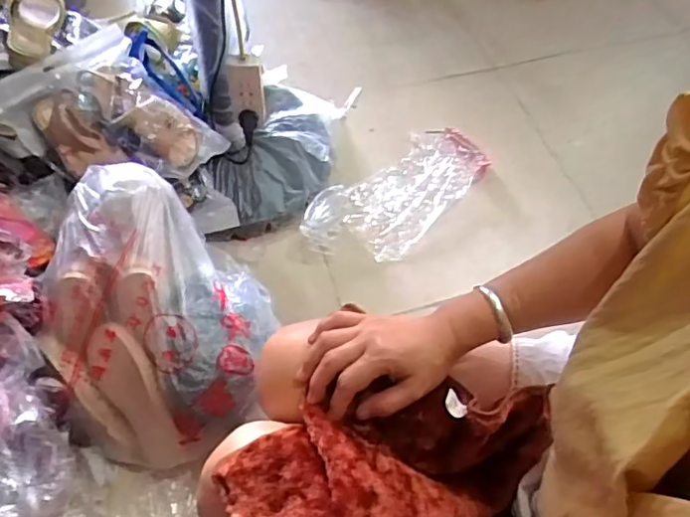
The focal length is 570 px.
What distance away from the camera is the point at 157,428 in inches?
32.82

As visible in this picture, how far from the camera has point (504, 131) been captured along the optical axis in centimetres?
138.8

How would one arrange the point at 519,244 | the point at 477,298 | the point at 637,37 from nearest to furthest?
the point at 477,298 → the point at 519,244 → the point at 637,37

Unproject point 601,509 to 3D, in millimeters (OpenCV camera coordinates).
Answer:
(135, 132, 302)

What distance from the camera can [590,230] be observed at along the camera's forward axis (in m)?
0.509

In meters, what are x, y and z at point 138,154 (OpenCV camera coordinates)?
(-0.368, -0.185, 1.023)

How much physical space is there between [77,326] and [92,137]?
1.160ft

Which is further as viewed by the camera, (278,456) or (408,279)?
(408,279)

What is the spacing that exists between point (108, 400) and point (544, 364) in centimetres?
62.8

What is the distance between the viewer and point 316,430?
488mm

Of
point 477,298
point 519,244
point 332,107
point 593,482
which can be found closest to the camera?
point 593,482

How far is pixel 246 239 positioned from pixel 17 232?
40.0cm

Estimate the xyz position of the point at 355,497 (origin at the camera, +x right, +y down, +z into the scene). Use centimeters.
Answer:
(0.8, 18.5, 44.4)

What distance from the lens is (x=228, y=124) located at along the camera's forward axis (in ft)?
3.699

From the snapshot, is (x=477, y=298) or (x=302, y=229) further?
(x=302, y=229)

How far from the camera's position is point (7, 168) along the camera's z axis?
1.035 meters

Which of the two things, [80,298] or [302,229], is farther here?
[302,229]

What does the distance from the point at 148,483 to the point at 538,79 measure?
1351 millimetres

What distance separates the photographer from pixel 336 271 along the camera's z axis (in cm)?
112.0

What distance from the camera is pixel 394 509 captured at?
451 millimetres

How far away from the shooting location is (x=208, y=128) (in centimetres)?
106.9

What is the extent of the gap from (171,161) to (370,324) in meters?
0.666

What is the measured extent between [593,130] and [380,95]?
56.5cm
